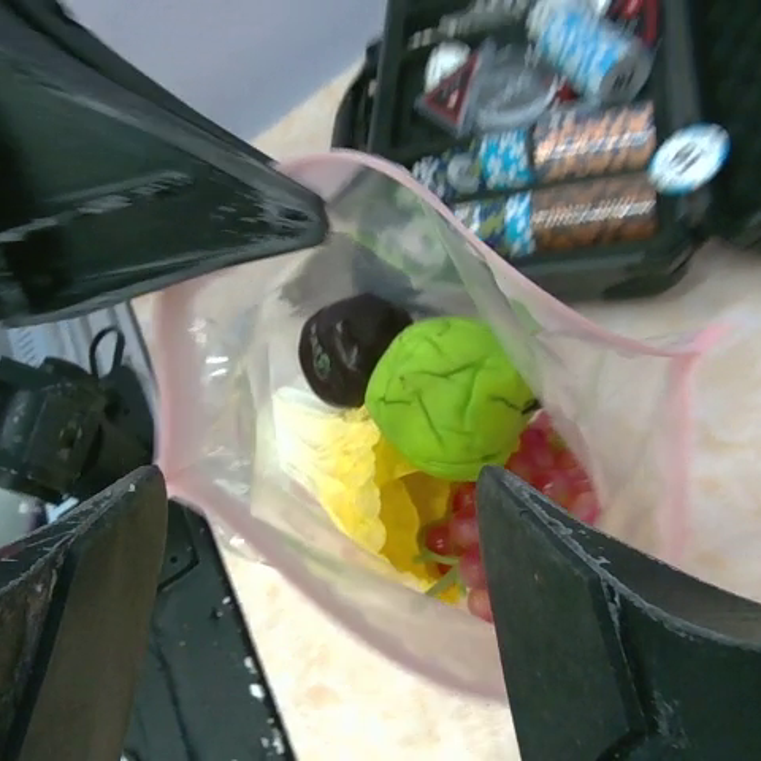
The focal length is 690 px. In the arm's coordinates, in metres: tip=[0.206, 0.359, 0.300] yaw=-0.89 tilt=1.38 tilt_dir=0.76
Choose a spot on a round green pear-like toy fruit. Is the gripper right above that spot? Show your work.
Round green pear-like toy fruit: at (449, 400)
Spot straight below the gripper: (524, 646)
Error right in the picture ~ 0.009 m, after correcting for the viewing angle (in raw pixels, the point is left of the landing spot)
Error up in the picture ~ 0.064 m
Picture right, in the arm's axes = (cos(yaw), sin(yaw)) = (cos(-0.89), sin(-0.89)) = (0.629, -0.777)
Picture up, in the arm's axes = (-sin(yaw), cos(yaw)) = (0.777, 0.629)
Move = error right * picture right + error up * picture up = 0.009 * (0.629, -0.777) + 0.064 * (0.777, 0.629) = (0.055, 0.033) m
Goal = tip + move = (0.206, 0.359) + (0.055, 0.033) = (0.261, 0.392) m
Distance to move = sqrt(0.055**2 + 0.033**2) = 0.064 m
Lined up (within 0.02 m)? 0.064 >= 0.02, so no
